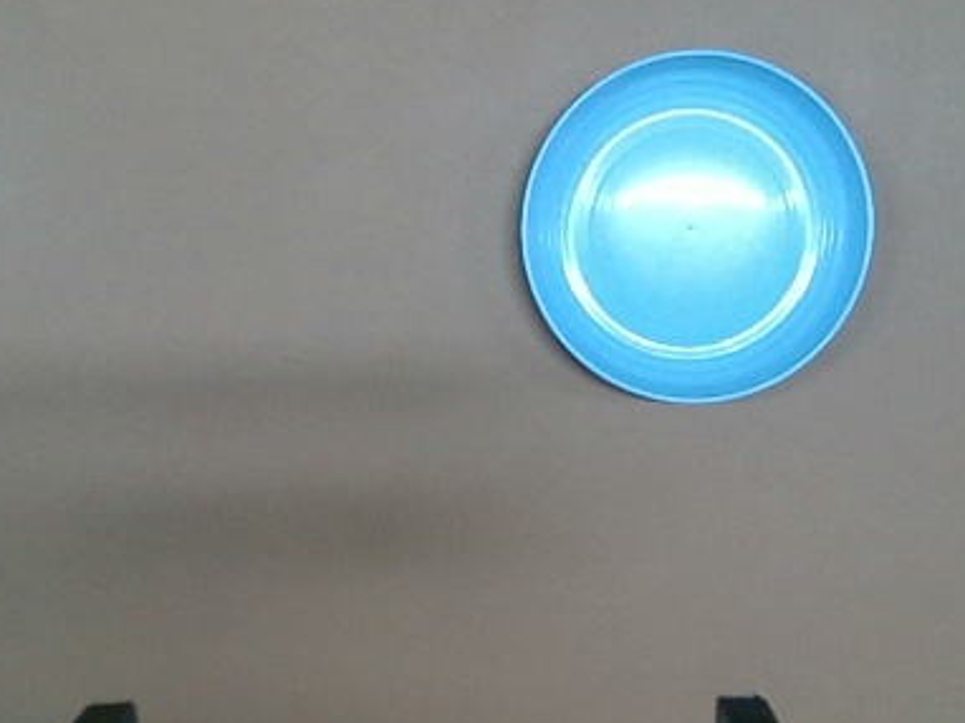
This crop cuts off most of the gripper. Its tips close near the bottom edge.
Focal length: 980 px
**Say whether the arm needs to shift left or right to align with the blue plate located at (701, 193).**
right

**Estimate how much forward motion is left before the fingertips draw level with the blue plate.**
about 16.3 in

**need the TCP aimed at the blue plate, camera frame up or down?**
up

